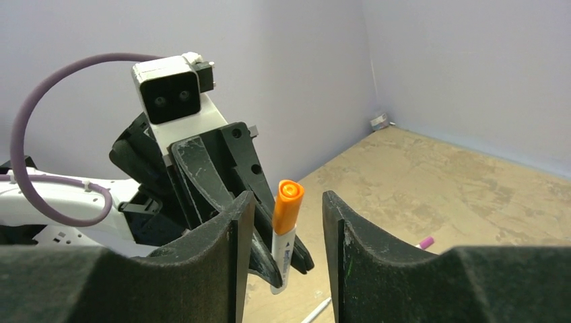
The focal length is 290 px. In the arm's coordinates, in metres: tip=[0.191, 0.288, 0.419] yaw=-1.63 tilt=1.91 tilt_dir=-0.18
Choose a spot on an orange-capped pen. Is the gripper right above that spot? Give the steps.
Orange-capped pen: pixel (290, 190)
Spot straight below the gripper: below the image
Error right in the image ≈ 0.006 m
Error up in the image ≈ -0.014 m (measured parallel to the ground, though from here the point appears above the landing spot)
Image right, in the arm's axes = (cos(yaw), sin(yaw)) = (cos(-1.63), sin(-1.63)) = (-0.059, -0.998)
Image up, in the arm's axes = (-sin(yaw), cos(yaw)) = (0.998, -0.059)
Move = error right · image right + error up · image up = 0.006 · (-0.059, -0.998) + (-0.014) · (0.998, -0.059) = (-0.014, -0.005) m
Target = tip + move = (0.191, 0.288) + (-0.014, -0.005) = (0.177, 0.283) m
Distance to move = √((-0.014)² + (-0.005)²) = 0.015 m
Lined up (within 0.02 m)? 0.015 < 0.02, so yes
